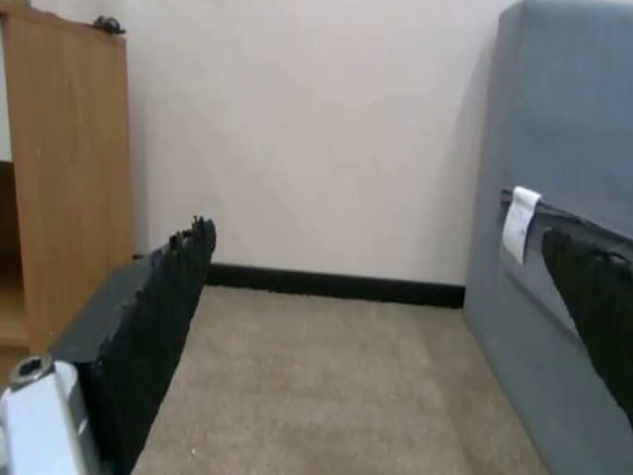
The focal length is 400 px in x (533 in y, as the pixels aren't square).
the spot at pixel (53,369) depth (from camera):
0.07 m
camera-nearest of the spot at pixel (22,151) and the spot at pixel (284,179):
The spot at pixel (22,151)
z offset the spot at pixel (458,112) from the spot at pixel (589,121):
0.18 m
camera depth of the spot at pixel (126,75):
0.86 m
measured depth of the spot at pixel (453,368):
0.80 m
